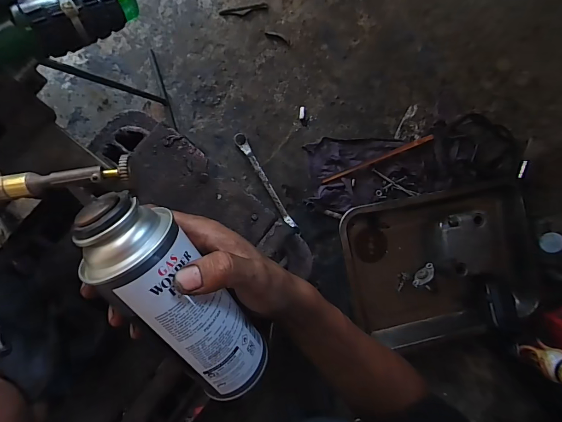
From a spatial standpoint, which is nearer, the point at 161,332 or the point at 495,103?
the point at 161,332

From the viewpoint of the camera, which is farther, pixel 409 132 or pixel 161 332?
pixel 409 132

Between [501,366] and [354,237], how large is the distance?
14.04 inches

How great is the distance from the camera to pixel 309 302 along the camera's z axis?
0.296 metres

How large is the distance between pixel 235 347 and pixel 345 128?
1.582 feet

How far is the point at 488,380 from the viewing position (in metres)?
0.620

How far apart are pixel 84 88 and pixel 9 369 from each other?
50.6 cm

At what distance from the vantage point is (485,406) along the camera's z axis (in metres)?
0.621

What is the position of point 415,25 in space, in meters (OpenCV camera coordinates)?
(0.261, -0.361, 0.645)

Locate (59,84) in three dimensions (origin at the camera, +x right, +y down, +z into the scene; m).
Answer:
(-0.399, -0.229, 0.598)

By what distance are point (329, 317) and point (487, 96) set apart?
0.566 meters

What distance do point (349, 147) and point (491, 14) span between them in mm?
380

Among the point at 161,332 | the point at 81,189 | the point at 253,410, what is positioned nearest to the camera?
the point at 81,189

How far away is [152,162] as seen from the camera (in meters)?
0.331

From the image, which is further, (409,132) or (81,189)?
(409,132)

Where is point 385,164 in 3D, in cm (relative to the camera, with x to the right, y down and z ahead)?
(19.5, -8.6, 61.8)

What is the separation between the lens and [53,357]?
0.272 metres

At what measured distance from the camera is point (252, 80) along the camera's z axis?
0.635 meters

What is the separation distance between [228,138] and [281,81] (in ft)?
0.494

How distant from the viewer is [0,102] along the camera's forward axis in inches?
9.75

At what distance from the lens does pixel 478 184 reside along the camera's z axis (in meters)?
0.603

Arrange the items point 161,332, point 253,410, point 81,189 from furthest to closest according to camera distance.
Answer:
point 253,410 → point 161,332 → point 81,189

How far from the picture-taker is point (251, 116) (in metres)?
0.633
